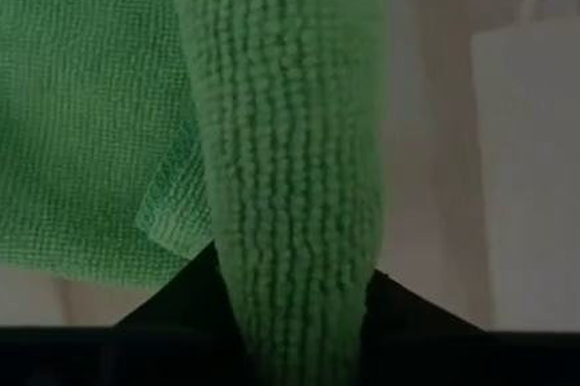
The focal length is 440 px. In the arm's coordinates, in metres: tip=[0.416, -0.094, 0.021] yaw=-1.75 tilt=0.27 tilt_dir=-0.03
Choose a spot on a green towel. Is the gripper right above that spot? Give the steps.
Green towel: at (288, 236)
Spot straight below the gripper: (276, 248)
Gap right in the picture ≈ 0.000 m
Gap up in the picture ≈ 0.013 m
Picture right, in the arm's axes = (cos(yaw), sin(yaw)) = (cos(-1.75), sin(-1.75)) = (-0.178, -0.984)
Picture up, in the arm's axes = (-sin(yaw), cos(yaw)) = (0.984, -0.178)
Move = gap right * picture right + gap up * picture up = 0.000 * (-0.178, -0.984) + 0.013 * (0.984, -0.178) = (0.013, -0.002) m
New position = tip + move = (0.416, -0.094) + (0.013, -0.002) = (0.429, -0.096) m
Length of the move = sqrt(0.013^2 + (-0.002)^2) = 0.013 m
Lined up (within 0.02 m)? 0.013 < 0.02, so yes
